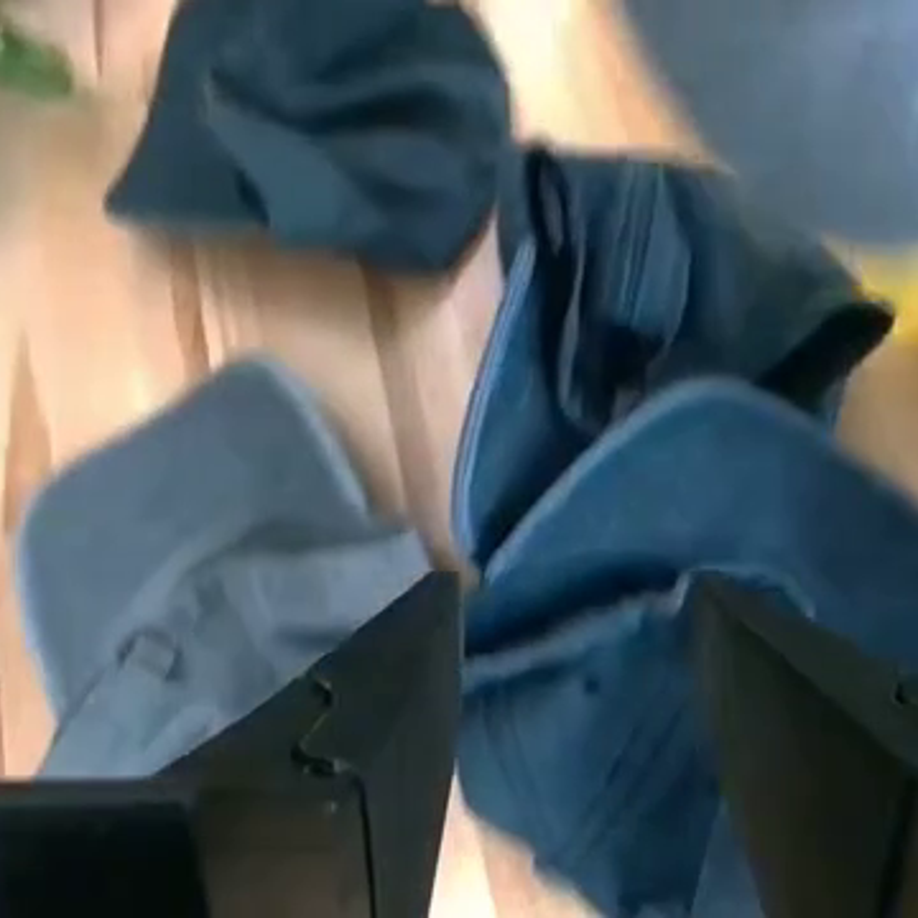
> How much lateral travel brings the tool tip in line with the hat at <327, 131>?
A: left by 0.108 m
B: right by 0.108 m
A
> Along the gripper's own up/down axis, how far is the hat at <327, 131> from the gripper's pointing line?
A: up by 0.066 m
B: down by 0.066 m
A
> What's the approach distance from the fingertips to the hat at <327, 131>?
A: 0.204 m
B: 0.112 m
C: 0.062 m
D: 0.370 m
D
